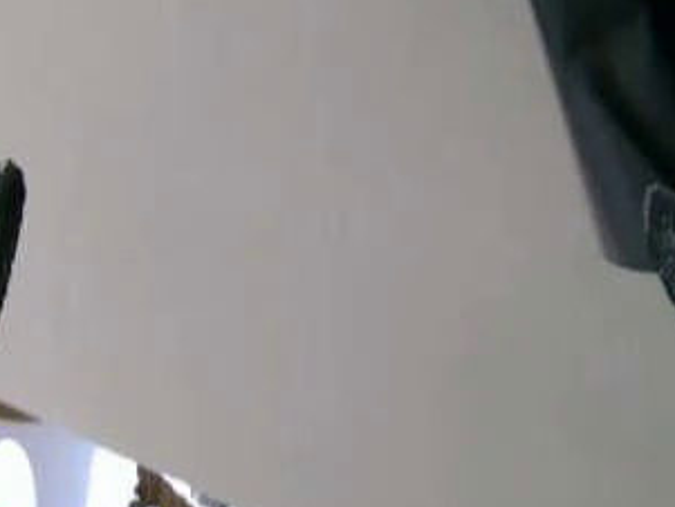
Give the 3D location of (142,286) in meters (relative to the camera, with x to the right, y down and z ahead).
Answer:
(-0.130, 0.016, 0.476)

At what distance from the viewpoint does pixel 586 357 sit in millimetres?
408

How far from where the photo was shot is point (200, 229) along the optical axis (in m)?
0.429

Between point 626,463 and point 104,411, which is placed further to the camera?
point 104,411

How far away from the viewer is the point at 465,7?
0.303 m

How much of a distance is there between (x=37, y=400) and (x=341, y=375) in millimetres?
293

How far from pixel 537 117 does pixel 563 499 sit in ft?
0.772

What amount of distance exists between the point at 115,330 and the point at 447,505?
251 millimetres

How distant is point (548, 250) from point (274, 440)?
0.825 ft

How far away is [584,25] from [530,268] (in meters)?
0.183

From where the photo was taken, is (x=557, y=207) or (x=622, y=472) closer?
(x=557, y=207)

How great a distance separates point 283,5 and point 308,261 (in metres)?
0.131

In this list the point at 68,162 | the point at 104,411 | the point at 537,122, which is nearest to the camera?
the point at 537,122

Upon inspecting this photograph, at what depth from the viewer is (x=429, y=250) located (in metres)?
0.390

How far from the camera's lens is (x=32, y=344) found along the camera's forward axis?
1.833 feet

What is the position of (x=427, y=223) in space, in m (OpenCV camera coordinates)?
(0.044, -0.012, 0.379)

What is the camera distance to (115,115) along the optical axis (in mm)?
391

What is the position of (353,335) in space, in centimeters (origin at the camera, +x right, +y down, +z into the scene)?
(0.8, 3.6, 44.8)

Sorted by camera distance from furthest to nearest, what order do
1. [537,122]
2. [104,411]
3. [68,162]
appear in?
[104,411]
[68,162]
[537,122]

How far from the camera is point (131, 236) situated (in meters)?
0.450

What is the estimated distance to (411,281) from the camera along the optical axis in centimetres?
40.8

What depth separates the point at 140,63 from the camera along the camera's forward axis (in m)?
0.366
